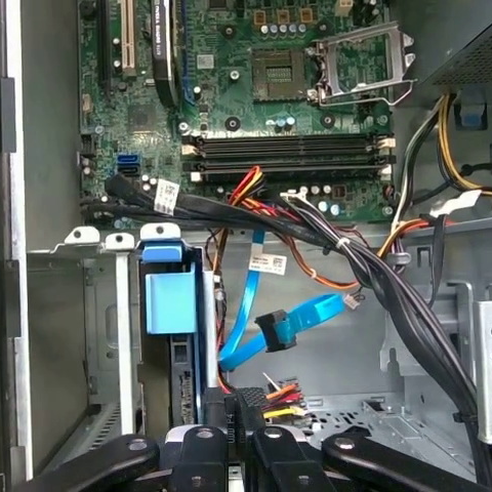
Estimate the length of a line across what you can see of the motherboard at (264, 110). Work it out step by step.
Actual size ~ 24.3 cm
Endpoints: (80, 110), (390, 110)
Size in the image = 390 - 80 = 310 px
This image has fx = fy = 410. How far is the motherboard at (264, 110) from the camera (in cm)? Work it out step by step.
Distance = focal length * actual size / size in the image = 410 * 24.3 / 310 = 32.1 cm
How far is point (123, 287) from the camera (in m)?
0.180
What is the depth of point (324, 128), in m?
0.319
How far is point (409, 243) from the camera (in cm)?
28.9
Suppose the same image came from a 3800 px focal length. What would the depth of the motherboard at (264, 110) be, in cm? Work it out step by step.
Distance = focal length * actual size / size in the image = 3800 * 24.3 / 310 = 297.9 cm
